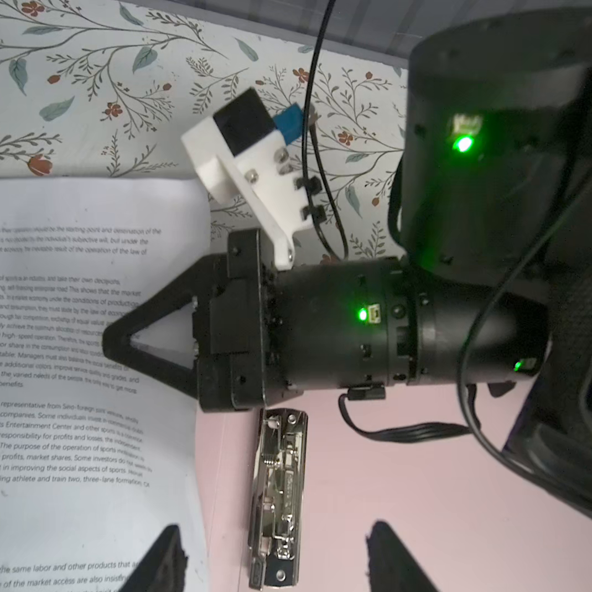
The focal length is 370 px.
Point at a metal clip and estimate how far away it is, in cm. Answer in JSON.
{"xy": [283, 424], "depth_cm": 24.1}
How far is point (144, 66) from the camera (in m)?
0.324
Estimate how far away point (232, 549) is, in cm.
22.4
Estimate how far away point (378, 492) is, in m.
0.259
